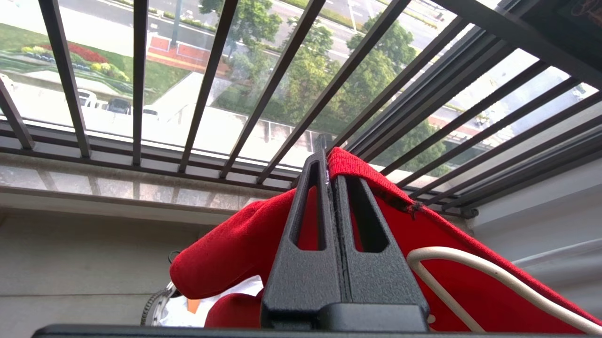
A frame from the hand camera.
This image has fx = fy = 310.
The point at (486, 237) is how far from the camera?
1435 millimeters or so.
